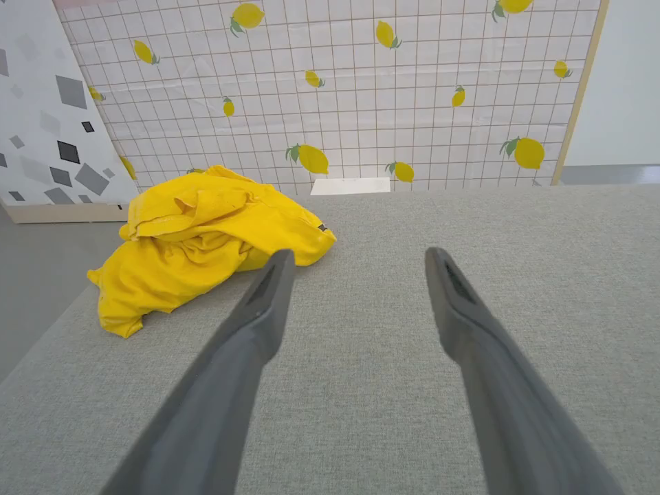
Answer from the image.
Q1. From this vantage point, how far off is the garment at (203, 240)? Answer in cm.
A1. approximately 28.7 centimeters

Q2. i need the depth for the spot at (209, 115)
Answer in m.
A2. approximately 0.885 meters

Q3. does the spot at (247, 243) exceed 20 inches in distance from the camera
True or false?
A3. false

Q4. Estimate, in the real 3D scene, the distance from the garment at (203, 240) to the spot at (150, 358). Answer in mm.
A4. approximately 103 millimeters

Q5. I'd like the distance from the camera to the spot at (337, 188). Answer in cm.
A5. approximately 92.5 centimeters

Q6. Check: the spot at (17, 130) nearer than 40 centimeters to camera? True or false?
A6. false

